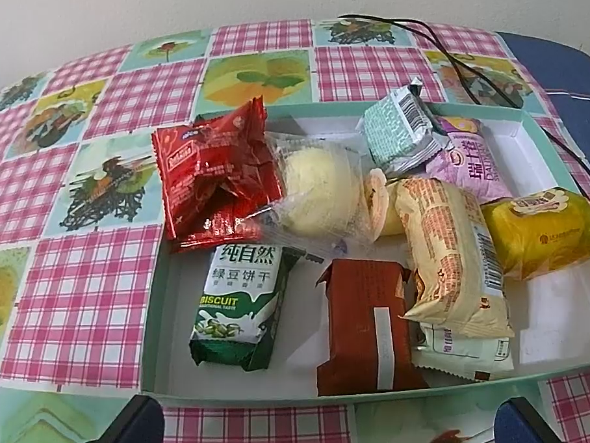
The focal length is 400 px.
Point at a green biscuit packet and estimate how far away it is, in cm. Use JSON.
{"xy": [240, 302], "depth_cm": 20.9}
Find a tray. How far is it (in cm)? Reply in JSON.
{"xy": [569, 317], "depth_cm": 22.8}
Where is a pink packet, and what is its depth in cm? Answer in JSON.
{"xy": [464, 164], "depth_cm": 24.7}
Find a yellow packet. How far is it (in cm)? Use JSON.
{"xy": [544, 231], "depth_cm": 21.1}
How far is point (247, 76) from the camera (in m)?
0.367
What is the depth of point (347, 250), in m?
0.246
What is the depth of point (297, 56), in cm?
38.5
